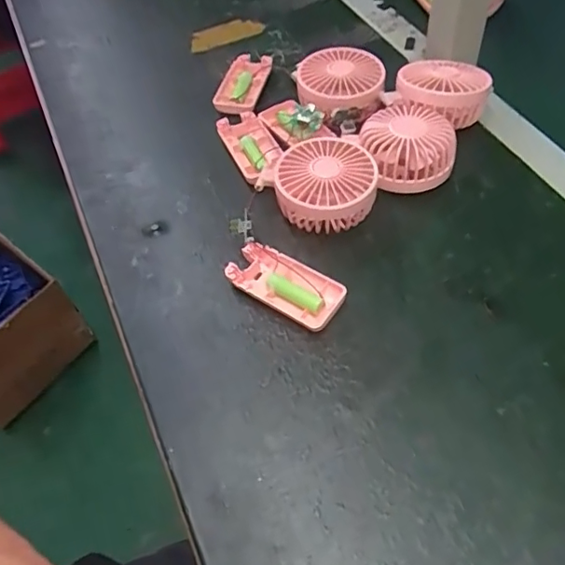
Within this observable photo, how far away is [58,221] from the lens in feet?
5.317

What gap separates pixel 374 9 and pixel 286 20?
0.386 ft

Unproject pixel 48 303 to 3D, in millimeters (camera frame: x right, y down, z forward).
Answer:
(-469, 42, 1092)

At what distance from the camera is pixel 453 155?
49.4 cm

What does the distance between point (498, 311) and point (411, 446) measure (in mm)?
132

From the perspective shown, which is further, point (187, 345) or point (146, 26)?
point (146, 26)

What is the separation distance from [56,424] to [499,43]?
1.087 metres

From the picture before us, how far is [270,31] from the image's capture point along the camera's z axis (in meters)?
0.689

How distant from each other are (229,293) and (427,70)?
303 mm

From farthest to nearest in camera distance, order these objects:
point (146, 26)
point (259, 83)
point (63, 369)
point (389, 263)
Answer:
point (63, 369) > point (146, 26) > point (259, 83) > point (389, 263)

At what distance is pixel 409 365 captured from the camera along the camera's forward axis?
0.400m

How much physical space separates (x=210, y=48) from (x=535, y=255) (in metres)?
0.493

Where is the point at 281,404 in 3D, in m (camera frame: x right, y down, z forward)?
(-0.001, 0.087, 0.390)

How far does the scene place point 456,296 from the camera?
1.420 ft

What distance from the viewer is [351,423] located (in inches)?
14.91

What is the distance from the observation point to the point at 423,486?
0.350 meters

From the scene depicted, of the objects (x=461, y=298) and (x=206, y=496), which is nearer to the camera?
(x=206, y=496)

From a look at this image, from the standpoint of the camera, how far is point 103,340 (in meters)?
1.281

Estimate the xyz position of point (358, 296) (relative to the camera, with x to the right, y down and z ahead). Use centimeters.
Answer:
(6.1, 1.1, 43.7)

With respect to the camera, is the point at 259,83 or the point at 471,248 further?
the point at 259,83

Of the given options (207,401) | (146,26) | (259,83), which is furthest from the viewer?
(146,26)

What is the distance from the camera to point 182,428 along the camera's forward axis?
384 millimetres

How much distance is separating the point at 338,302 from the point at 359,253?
0.060m
